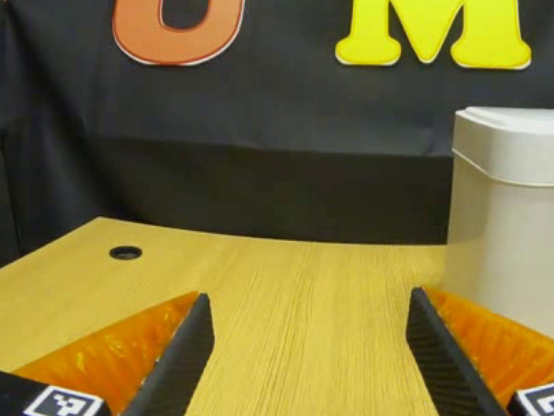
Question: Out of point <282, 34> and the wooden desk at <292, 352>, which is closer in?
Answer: the wooden desk at <292, 352>

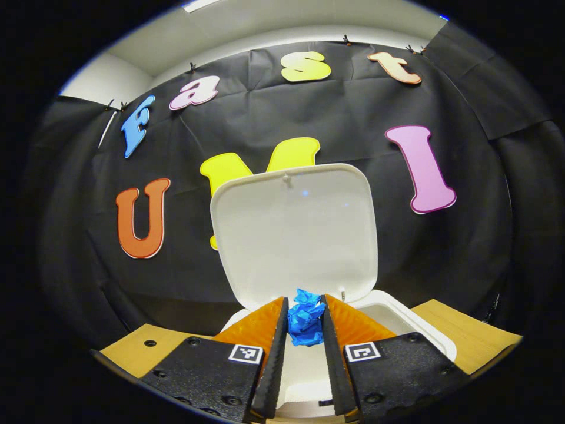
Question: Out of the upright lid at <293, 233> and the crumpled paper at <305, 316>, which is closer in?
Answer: the crumpled paper

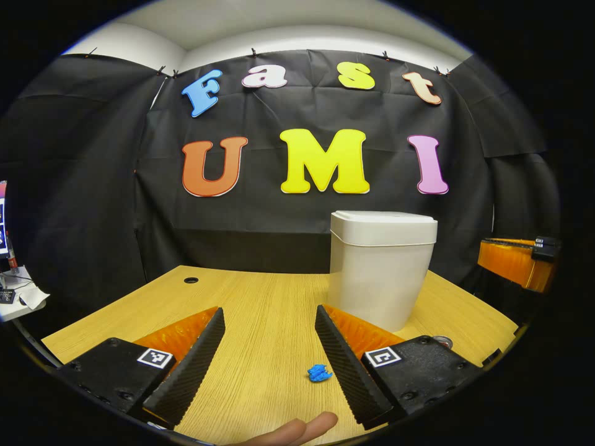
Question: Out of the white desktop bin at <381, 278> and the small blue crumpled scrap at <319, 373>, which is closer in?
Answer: the small blue crumpled scrap

